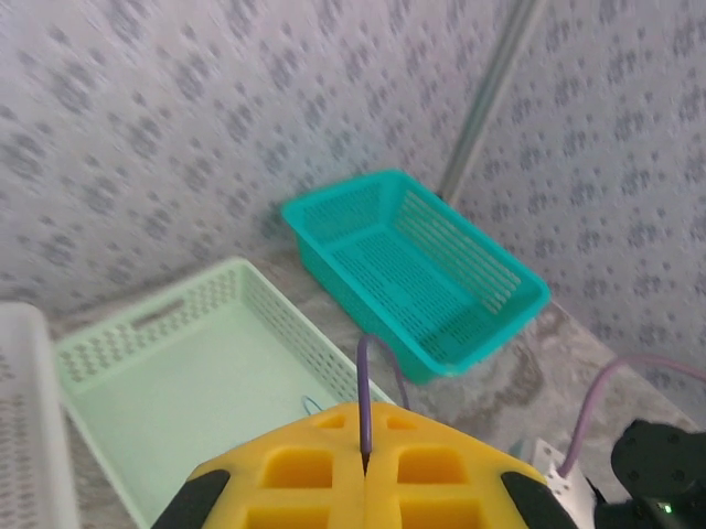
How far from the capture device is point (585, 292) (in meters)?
0.795

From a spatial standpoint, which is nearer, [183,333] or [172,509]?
[172,509]

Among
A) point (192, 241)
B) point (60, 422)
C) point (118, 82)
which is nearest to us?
point (60, 422)

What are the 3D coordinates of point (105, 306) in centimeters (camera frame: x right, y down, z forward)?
(-35.3, 5.8, 60.0)

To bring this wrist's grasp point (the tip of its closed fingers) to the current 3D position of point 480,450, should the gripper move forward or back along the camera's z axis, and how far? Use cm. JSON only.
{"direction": "back", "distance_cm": 2.3}

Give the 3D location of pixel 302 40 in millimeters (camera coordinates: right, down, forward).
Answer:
(-68, -275, 524)

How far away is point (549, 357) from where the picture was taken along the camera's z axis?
0.683 meters

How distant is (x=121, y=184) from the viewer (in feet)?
1.666

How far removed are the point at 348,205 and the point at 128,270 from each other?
1.145ft

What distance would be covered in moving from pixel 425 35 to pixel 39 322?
2.032ft

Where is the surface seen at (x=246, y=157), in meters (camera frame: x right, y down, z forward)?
(-0.153, -0.148, 0.592)

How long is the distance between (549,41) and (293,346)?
634mm

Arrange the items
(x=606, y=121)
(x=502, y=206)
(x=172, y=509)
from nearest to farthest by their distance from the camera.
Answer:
(x=172, y=509), (x=606, y=121), (x=502, y=206)

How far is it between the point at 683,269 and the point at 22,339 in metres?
0.878

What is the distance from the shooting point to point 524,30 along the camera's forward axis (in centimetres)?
71.6

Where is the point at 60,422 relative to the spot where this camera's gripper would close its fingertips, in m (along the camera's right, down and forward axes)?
(-0.263, 0.104, 0.283)

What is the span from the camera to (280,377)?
0.562 metres

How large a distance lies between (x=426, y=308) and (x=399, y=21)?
423 mm

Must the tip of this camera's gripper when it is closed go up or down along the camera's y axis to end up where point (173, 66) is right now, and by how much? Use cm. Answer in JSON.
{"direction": "up", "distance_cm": 24.6}

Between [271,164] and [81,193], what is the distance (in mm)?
246

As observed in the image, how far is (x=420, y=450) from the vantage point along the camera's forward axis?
0.071 m

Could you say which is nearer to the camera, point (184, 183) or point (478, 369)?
point (184, 183)

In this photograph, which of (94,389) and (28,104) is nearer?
(28,104)

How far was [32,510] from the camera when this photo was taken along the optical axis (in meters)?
0.409

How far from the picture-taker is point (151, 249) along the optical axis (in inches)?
23.53

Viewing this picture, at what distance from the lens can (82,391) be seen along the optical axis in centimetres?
49.3

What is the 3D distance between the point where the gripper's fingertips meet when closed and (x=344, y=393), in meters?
0.458
